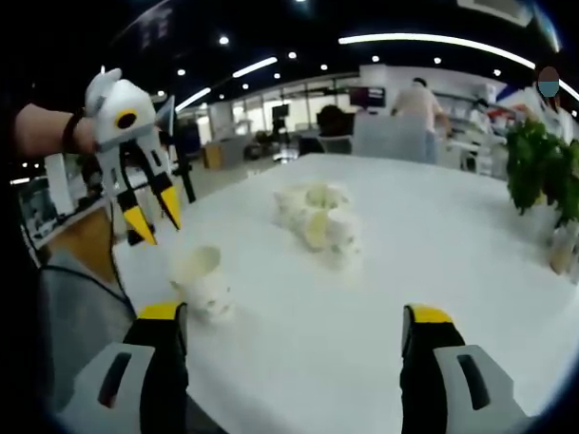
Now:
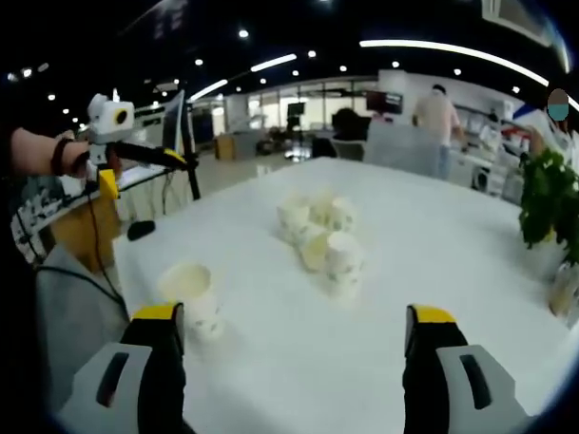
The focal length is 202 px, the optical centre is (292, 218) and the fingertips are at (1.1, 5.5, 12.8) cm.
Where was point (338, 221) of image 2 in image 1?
[335, 202]
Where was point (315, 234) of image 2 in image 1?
[315, 212]
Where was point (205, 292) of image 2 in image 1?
[216, 269]
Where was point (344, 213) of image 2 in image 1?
[340, 194]
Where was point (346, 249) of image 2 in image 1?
[347, 220]
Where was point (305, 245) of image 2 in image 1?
[306, 225]
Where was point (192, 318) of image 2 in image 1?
[203, 298]
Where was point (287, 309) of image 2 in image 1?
[295, 285]
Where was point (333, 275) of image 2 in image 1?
[336, 247]
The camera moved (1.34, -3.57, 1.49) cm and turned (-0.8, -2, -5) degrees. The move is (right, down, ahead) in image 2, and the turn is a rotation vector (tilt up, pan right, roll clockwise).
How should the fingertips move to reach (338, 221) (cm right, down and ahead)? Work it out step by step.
Match in image 1: (335, 202)
Lens distortion: small
Without the rotation = (335, 202) rotated by (0.8, 2, 5) degrees = (344, 203)
Parallax in y = 203 - 221 = -18 px
Pixels from centre = 203 - 218 = -15 px
Depth = (focal length * move down - pixels from centre * move ahead) / parallax = (202 * (-3.57) - (-15) * 1.49) / (-18) = (-721.14 - (-22.35)) / (-18) = -698.79 / (-18) = 38.8 cm
Right of the camera ≈ 9.1 cm
Down from the camera ≈ 0.7 cm
Offset = (right, down, depth) - fingertips = (9.1, 0.7, 38.8) - (1.1, 5.5, 12.8) = (8.0, -4.8, 26.0) cm
If I closed now, would that point be between the fingertips? no
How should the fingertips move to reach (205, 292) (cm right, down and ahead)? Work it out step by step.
Match in image 1: (216, 269)
Lens distortion: too large to triangulate
Estimated depth ≈ 19.0 cm
Right of the camera ≈ -9.1 cm
Down from the camera ≈ 7.8 cm
Offset = (right, down, depth) - fingertips = (-9.1, 7.8, 19.0) - (1.1, 5.5, 12.8) = (-10.2, 2.3, 6.2) cm
If I closed now, would that point be between the fingertips? no
